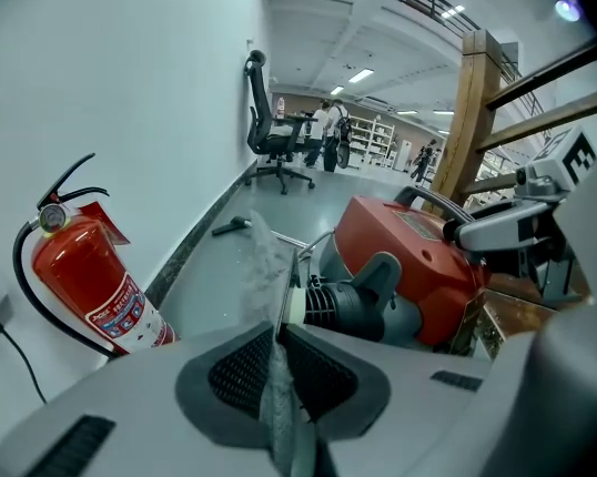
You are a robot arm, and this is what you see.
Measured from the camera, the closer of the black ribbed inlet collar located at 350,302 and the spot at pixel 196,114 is the black ribbed inlet collar located at 350,302.
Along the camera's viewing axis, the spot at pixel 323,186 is 1798 millimetres out.
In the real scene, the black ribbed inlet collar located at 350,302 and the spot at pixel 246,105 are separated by 1749 millimetres, point to point.
